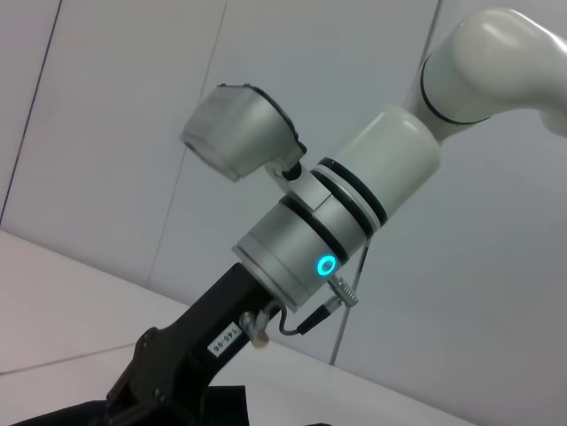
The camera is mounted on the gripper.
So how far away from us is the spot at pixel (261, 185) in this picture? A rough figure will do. About 94 centimetres
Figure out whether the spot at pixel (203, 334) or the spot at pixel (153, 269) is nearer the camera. The spot at pixel (203, 334)
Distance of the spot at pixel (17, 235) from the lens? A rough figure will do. About 113 centimetres
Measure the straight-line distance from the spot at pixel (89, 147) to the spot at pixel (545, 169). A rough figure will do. About 81 centimetres
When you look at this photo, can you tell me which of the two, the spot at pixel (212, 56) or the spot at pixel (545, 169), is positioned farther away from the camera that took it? The spot at pixel (212, 56)
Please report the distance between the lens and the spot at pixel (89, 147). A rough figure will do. About 108 centimetres
